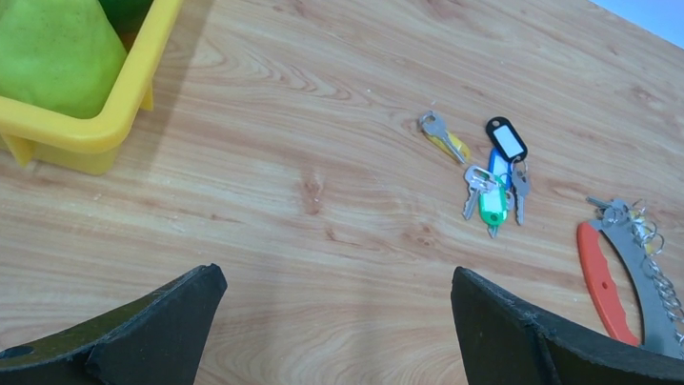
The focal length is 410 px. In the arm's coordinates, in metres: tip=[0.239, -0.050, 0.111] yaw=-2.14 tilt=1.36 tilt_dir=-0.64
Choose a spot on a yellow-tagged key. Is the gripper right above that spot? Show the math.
Yellow-tagged key: at (448, 142)
Going straight down, the gripper lands at: (268, 332)
Error right in the image ≈ 0.137 m
Error up in the image ≈ 0.167 m
Image right, in the arm's axes = (cos(yaw), sin(yaw)) = (cos(-2.14), sin(-2.14)) = (-0.539, -0.842)
Image up, in the arm's axes = (-sin(yaw), cos(yaw)) = (0.842, -0.539)
Move = error right × image right + error up × image up = 0.137 × (-0.539, -0.842) + 0.167 × (0.842, -0.539) = (0.067, -0.205) m
Target = tip + move = (0.239, -0.050) + (0.067, -0.205) = (0.306, -0.255) m
Distance to move = √(0.067² + (-0.205)²) = 0.216 m
Lined up (within 0.02 m)? 0.216 ≥ 0.02, so no
